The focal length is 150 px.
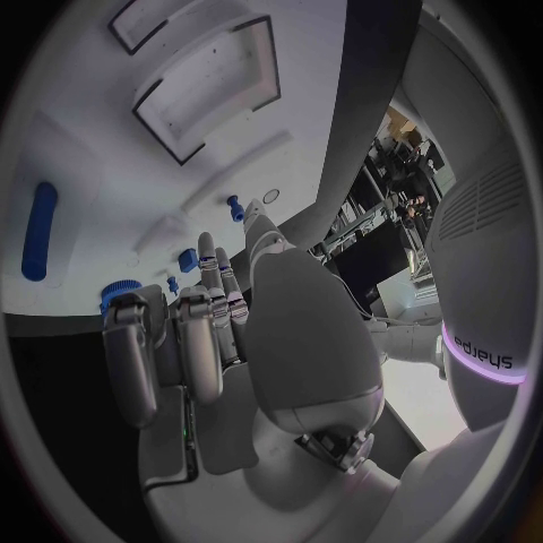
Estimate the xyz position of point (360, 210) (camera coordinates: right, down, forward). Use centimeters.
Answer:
(95.3, -49.6, 134.5)

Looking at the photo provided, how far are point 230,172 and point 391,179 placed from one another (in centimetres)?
281.1

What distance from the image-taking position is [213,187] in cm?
12.0

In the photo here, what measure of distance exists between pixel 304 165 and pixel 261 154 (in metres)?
0.071

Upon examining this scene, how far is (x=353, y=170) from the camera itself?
23.7cm

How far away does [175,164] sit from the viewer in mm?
85

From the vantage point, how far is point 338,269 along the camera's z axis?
1.391 metres

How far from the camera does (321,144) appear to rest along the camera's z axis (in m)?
0.144

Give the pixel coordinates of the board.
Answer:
[102,157]

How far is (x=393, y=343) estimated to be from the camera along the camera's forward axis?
350 millimetres

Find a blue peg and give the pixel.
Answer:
(39, 231)

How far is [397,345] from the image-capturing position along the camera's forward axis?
338 mm

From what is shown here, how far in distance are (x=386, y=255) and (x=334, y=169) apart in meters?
1.269

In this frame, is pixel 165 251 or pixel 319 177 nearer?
pixel 165 251

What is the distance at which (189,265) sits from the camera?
0.553ft

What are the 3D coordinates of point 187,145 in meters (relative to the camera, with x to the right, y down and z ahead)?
(-0.044, -0.055, 0.065)

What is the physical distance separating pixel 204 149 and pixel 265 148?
5.2 cm

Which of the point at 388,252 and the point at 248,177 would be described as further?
the point at 388,252
